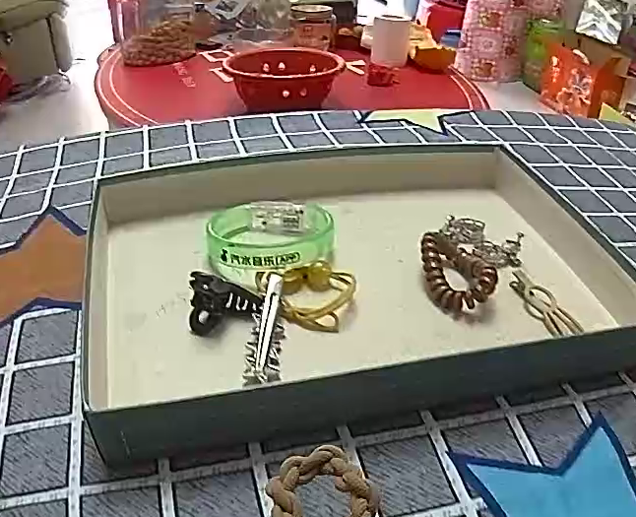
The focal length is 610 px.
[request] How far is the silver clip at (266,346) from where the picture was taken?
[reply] About 28.6 centimeters.
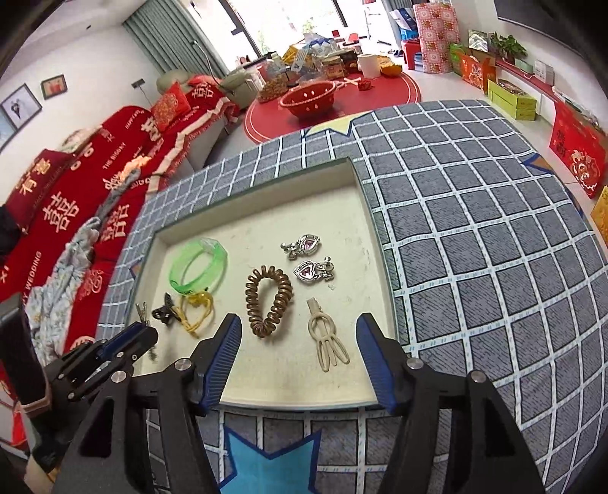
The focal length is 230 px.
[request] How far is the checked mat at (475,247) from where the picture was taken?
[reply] About 15.3 centimeters.
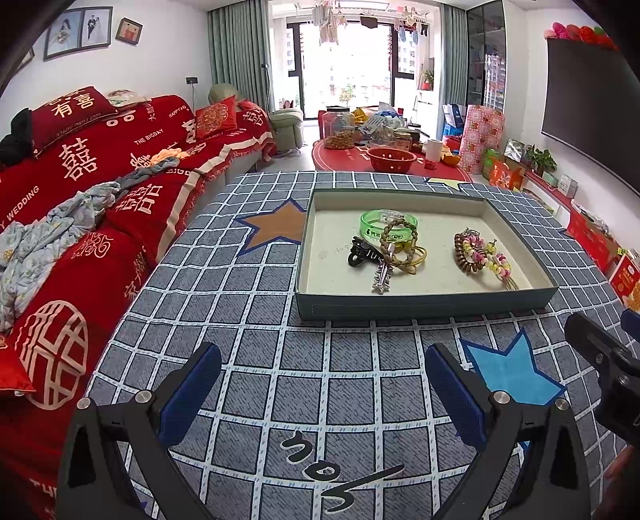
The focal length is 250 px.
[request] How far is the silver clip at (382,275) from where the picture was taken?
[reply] About 24.5 centimeters.
